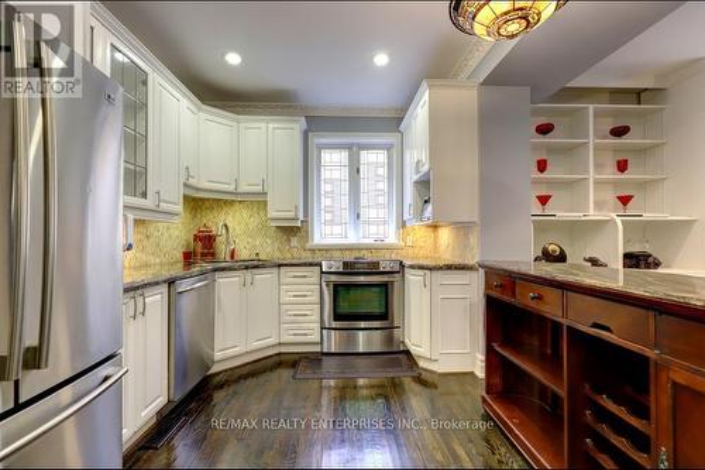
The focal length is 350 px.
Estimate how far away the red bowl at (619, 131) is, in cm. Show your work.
Endpoints: (608, 132), (630, 130)
True size ≈ 19.8 cm
Size in pixels = √((630 - 608)² + (132 - 130)²) = 22 px
Distance = focal length × true size / size in pixels = 350 × 19.8 / 22 = 315.0 cm
